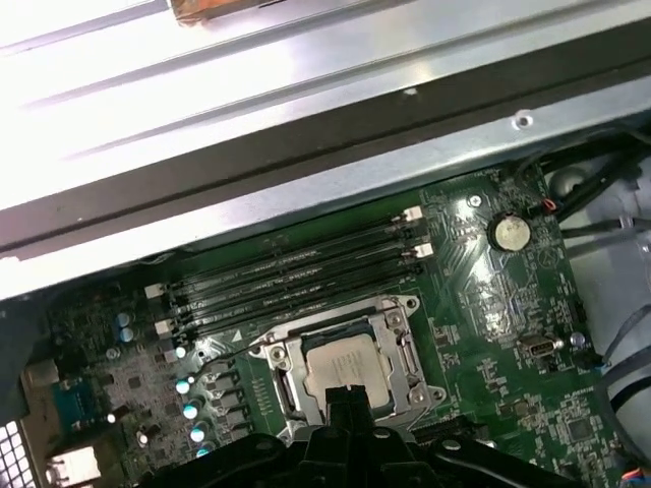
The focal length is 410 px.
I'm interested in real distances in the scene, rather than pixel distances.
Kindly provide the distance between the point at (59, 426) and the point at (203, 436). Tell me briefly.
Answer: 7.9 cm
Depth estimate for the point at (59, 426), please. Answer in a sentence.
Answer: Its depth is about 22.1 cm.
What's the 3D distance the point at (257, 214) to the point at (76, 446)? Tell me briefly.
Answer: Best guess: 20.5 cm.
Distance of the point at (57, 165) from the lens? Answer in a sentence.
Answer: I'd estimate 25.9 cm.
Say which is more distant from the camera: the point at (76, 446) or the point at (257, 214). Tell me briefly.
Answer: the point at (76, 446)
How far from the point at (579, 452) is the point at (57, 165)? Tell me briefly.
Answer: ~36.8 cm
